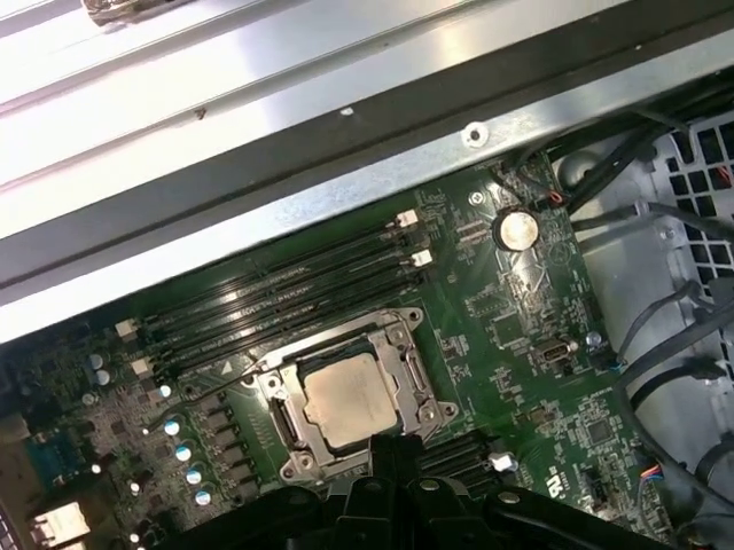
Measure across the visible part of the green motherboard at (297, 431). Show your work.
Physical size: about 28.9 cm
Endpoints: (102, 495), (604, 333)
Size in pixels = sqrt((604 - 102)^2 + (495 - 333)^2) = 527 px
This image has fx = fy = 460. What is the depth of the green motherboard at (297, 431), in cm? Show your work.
Distance = focal length * physical size / size in pixels = 460 * 28.9 / 527 = 25.2 cm
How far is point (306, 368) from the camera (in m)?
0.241
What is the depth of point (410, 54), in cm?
26.4
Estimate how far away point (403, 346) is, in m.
0.242
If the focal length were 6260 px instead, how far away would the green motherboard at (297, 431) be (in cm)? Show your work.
Distance = focal length * physical size / size in pixels = 6260 * 28.9 / 527 = 343.3 cm
